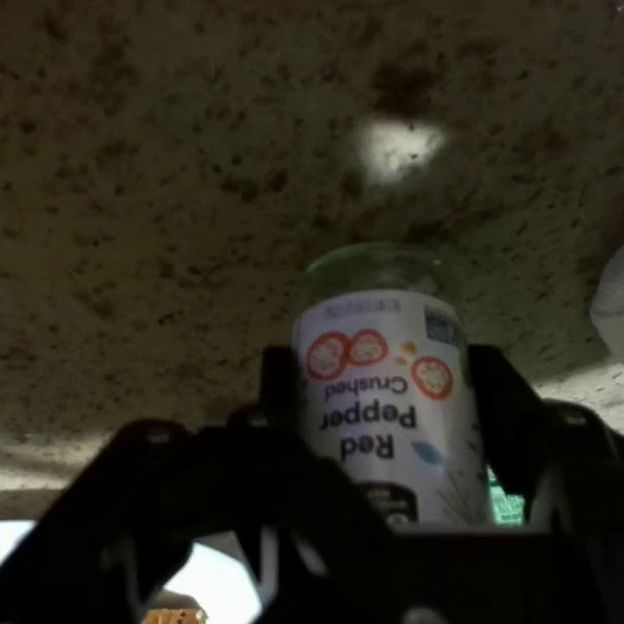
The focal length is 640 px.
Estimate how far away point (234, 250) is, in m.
0.18
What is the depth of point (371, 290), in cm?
15.0
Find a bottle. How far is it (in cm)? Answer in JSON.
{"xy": [388, 421], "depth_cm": 13.3}
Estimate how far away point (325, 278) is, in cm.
16.2
